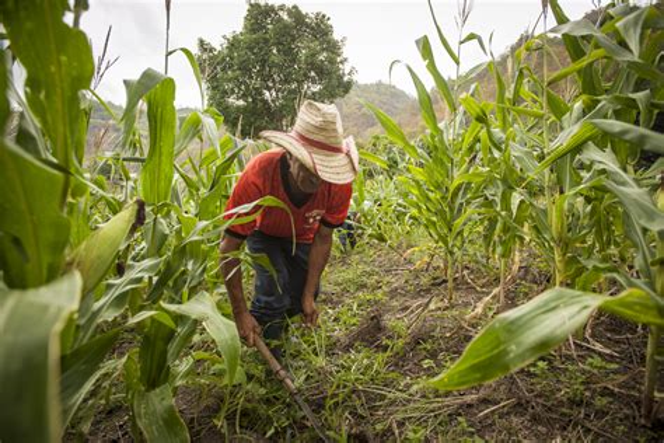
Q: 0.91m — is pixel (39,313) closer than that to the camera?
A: Yes
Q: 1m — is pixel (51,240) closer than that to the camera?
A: Yes
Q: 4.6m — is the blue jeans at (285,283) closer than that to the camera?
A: Yes
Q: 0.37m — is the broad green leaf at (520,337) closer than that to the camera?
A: No
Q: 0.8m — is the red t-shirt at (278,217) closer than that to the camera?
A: No
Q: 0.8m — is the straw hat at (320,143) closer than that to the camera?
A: No
